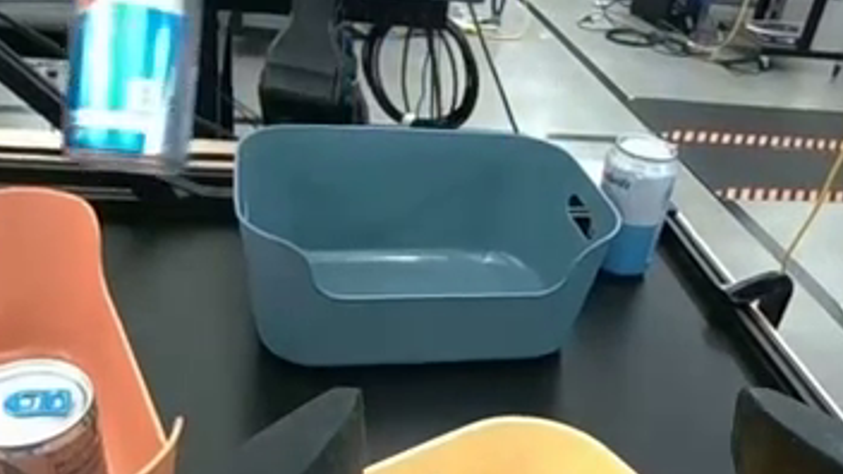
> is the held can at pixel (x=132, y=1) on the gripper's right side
No
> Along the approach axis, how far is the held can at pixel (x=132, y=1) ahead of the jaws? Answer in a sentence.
Along where the gripper points, the separation between its tips and the held can at pixel (x=132, y=1) is 0.251m.
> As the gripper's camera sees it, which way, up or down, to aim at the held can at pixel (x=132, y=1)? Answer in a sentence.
For the fingers to point right at the held can at pixel (x=132, y=1), the wrist-cam view says move up.
